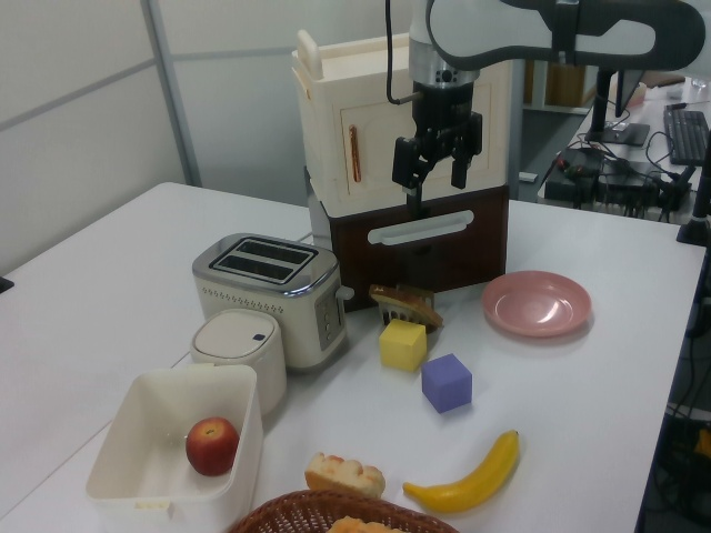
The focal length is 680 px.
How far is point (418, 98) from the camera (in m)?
0.84
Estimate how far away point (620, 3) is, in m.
0.58
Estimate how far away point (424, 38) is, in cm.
78.3
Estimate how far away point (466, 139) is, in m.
0.94
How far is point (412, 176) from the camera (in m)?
0.86
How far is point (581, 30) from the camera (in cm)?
60.4
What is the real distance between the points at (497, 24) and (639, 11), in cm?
12.4
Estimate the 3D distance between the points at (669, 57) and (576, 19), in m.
0.09
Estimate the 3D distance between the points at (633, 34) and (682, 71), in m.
0.06
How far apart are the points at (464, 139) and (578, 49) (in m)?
0.33
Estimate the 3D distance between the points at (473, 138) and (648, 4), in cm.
36.3
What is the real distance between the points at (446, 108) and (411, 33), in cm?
9.6
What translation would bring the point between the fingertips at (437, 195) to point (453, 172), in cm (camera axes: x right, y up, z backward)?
2.6, 3.5, -1.8
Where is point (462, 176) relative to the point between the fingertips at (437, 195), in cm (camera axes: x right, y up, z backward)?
3.7, 2.9, -0.8
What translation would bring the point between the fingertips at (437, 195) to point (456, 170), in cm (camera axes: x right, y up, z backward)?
2.8, 3.7, -1.3
